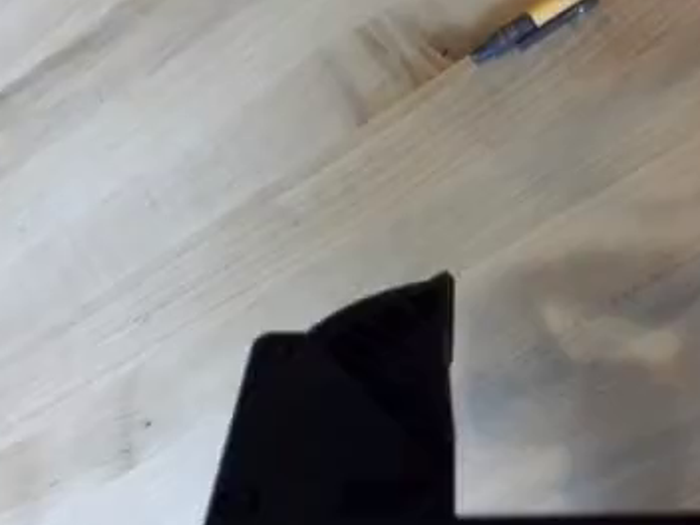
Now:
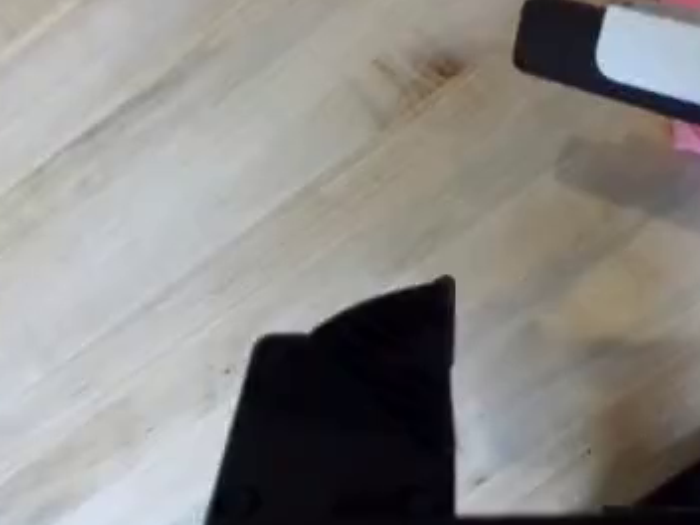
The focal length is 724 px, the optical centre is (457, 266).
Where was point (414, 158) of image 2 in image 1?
[401, 167]
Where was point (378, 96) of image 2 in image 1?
[360, 78]
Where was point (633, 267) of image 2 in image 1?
[684, 348]
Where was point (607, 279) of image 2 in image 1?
[647, 361]
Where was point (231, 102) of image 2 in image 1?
[173, 71]
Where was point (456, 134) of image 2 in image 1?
[459, 139]
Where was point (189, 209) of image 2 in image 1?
[114, 209]
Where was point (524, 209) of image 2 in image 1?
[541, 252]
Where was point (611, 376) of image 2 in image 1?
[639, 495]
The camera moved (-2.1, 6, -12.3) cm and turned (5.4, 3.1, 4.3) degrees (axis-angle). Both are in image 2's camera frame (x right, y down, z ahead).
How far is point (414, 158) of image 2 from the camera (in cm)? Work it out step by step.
Same point in image 1: (401, 167)
Lens distortion: small
Without the rotation = (401, 167) rotated by (-5.4, -3.1, -4.3) degrees = (357, 241)
Disparity in y = 241 - 158 = 83 px
Pixels from centre = 241 - 266 = -25 px
Depth = (focal length * move down - pixels from centre * move ahead) / disparity = (724 * 6 - (-25) * (-12.3)) / 83 = (4344 - 307.5) / 83 = 4036.5 / 83 = 48.6 cm
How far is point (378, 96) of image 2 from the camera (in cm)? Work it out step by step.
Same point in image 1: (360, 78)
Lens distortion: small
Without the rotation = (360, 78) rotated by (-5.4, -3.1, -4.3) degrees = (311, 157)
Disparity in x = 311 - 378 = -67 px
Pixels from centre = 311 - 457 = -146 px
Depth = (focal length * move right - pixels from centre * move ahead) / disparity = (724 * (-2.1) - (-146) * (-12.3)) / (-67) = (-1520.4 - 1795.8) / (-67) = -3316.2 / (-67) = 49.5 cm
